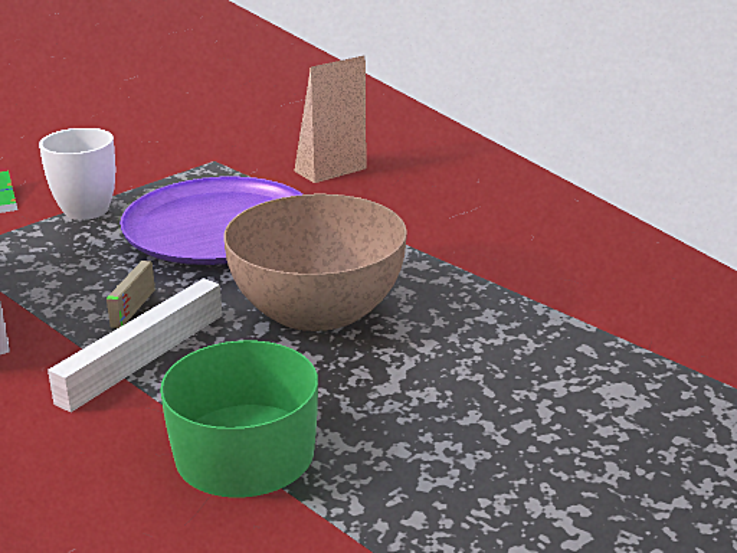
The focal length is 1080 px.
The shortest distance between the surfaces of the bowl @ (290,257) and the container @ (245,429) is 2.5 inches.
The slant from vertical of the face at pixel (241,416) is 90°.
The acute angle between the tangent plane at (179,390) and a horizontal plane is 87°.
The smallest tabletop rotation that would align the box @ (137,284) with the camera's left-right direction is 76°.
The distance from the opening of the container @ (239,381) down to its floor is 1.6 inches.
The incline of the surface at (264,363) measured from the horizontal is 87°.
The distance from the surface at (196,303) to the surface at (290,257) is 3.7 inches.
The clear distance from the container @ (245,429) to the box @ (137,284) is 4.7 inches.
